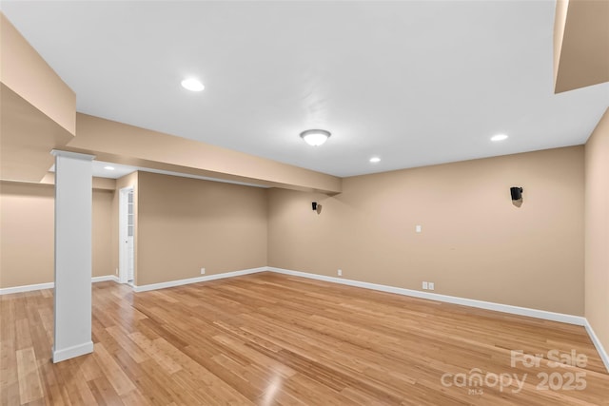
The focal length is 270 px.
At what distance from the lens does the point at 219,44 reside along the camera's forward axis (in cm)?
162

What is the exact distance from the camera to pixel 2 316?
4031 mm

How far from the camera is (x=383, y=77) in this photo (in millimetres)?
2006

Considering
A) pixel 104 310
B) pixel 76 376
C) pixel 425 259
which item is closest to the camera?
pixel 76 376

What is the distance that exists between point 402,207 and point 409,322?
2325mm

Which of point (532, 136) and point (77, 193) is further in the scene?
point (532, 136)

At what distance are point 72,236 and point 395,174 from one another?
5206 mm

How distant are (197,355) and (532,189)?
16.7 feet

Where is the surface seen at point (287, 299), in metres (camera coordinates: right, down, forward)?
(-0.31, 1.79, 4.97)

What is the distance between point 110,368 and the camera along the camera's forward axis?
257 cm

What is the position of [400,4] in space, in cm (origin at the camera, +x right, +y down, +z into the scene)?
(47, -98, 132)

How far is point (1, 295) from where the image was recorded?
17.1 ft

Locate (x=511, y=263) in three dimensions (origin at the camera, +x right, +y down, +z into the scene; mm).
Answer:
(3228, 950, 4168)

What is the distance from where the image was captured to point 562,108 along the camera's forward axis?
2551 millimetres

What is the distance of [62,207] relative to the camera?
277cm

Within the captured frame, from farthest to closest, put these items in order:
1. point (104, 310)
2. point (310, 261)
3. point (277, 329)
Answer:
1. point (310, 261)
2. point (104, 310)
3. point (277, 329)

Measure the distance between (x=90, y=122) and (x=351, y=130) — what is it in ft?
9.18

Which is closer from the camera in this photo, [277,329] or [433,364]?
[433,364]

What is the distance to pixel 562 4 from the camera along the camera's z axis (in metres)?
1.15

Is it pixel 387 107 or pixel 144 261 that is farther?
pixel 144 261

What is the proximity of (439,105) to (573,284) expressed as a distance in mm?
3461

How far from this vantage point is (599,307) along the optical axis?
9.42 ft

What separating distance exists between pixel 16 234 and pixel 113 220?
5.37ft
